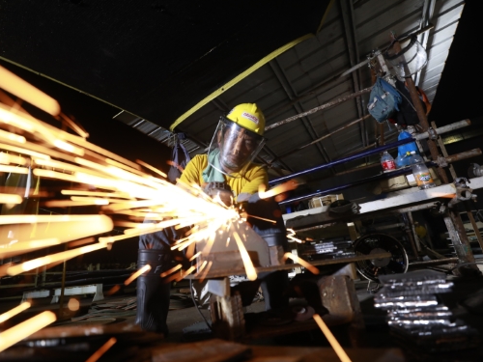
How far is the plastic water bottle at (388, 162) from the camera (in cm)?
484.4
